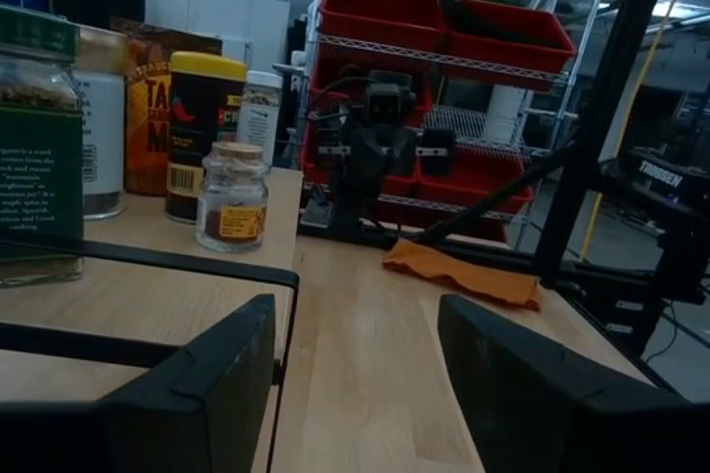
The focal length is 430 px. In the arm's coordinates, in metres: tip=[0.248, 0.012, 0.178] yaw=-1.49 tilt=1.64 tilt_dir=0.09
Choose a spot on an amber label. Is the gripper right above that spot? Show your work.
Amber label: at (241, 221)
Where the gripper would land: below the image
Gap right in the image ≈ -0.054 m
Gap up in the image ≈ 0.141 m
Image right, in the arm's axes = (cos(yaw), sin(yaw)) = (cos(-1.49), sin(-1.49)) = (0.081, -0.997)
Image up, in the arm's axes = (-sin(yaw), cos(yaw)) = (0.997, 0.081)
Move = gap right × image right + gap up × image up = -0.054 × (0.081, -0.997) + 0.141 × (0.997, 0.081) = (0.136, 0.065) m
New position = tip + move = (0.248, 0.012) + (0.136, 0.065) = (0.384, 0.077) m
Distance to move = √(0.136² + 0.065²) = 0.151 m
Lined up (within 0.02 m)? 0.151 ≥ 0.02, so no
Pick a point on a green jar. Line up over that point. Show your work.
Green jar: at (12, 105)
Where the gripper would land: below the image
Gap right in the image ≈ -0.134 m
Gap up in the image ≈ 0.068 m
Image right, in the arm's axes = (cos(yaw), sin(yaw)) = (cos(-1.49), sin(-1.49)) = (0.081, -0.997)
Image up, in the arm's axes = (-sin(yaw), cos(yaw)) = (0.997, 0.081)
Move = gap right × image right + gap up × image up = -0.134 × (0.081, -0.997) + 0.068 × (0.997, 0.081) = (0.057, 0.139) m
New position = tip + move = (0.248, 0.012) + (0.057, 0.139) = (0.305, 0.151) m
Distance to move = √(0.057² + 0.139²) = 0.150 m
Lined up already (within 0.02 m)? 0.150 ≥ 0.02, so no
